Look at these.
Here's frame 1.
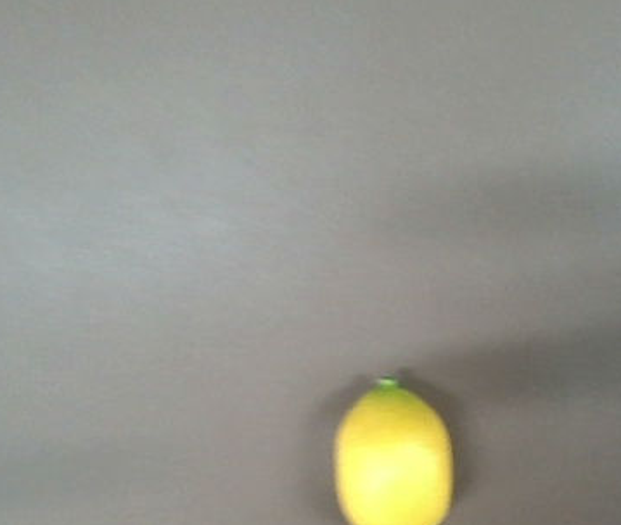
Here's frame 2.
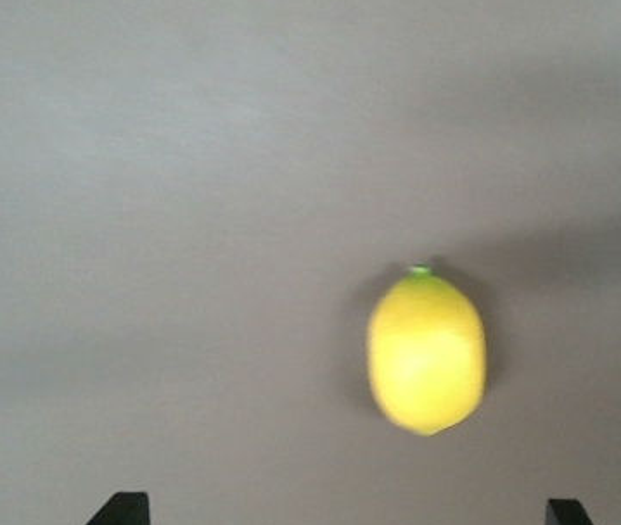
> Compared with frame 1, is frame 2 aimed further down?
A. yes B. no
A
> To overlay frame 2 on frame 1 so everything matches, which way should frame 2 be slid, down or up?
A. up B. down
B
